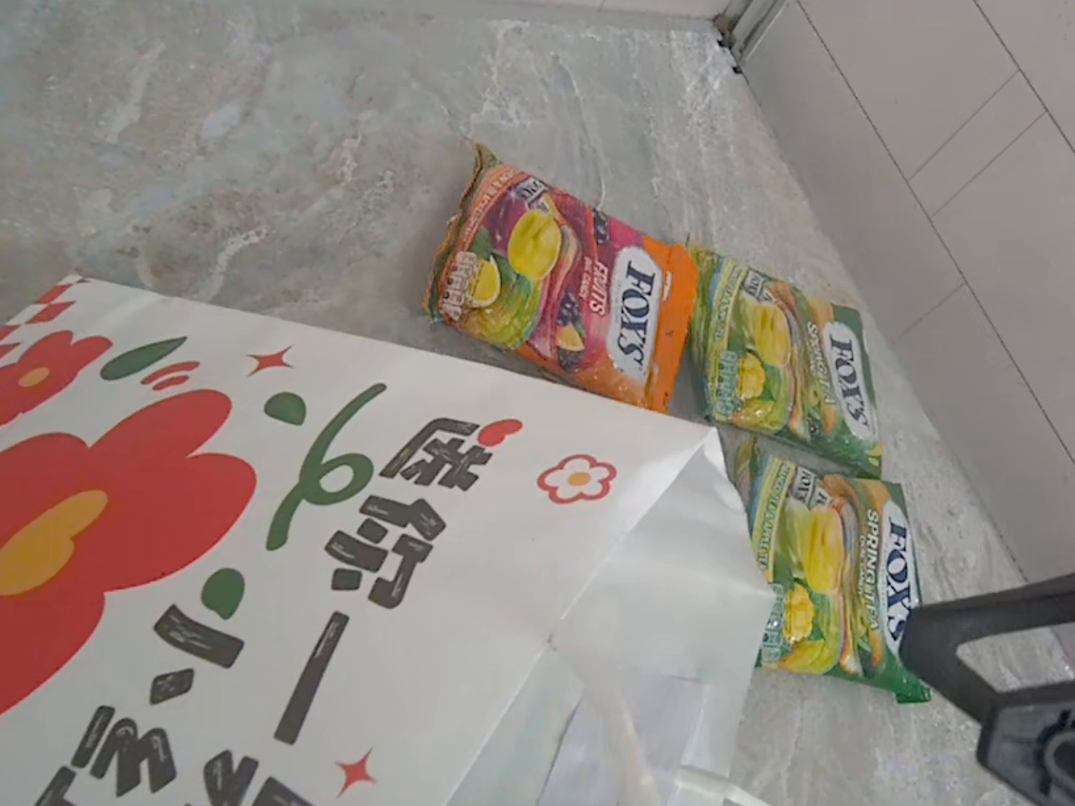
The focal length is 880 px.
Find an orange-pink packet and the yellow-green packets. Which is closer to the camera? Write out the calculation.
Orange-pink packet: at (560, 299), depth ≈ 55.5 cm
Yellow-green packets: at (786, 358), depth ≈ 65.0 cm
Compare the depths: 55.5 < 65.0
Answer: orange-pink packet
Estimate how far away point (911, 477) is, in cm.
68.9
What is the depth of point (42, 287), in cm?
41.0
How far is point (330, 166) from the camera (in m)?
0.528
